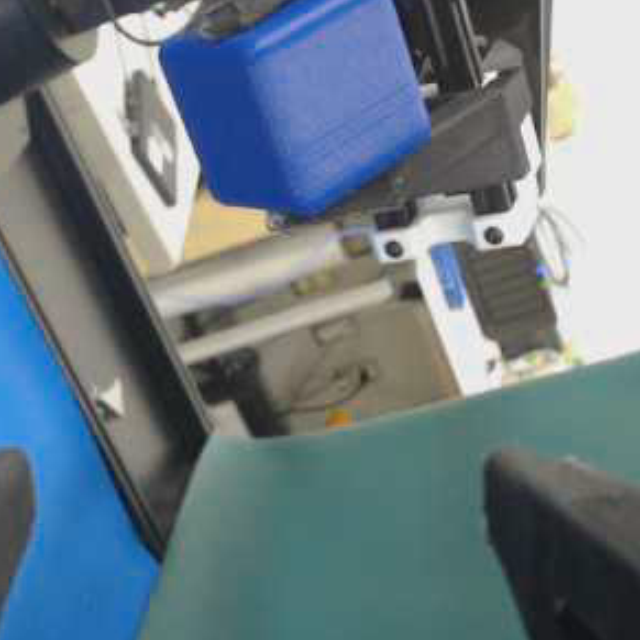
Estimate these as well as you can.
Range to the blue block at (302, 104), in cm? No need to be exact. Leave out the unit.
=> 29
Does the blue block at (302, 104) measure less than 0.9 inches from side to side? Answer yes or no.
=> No.
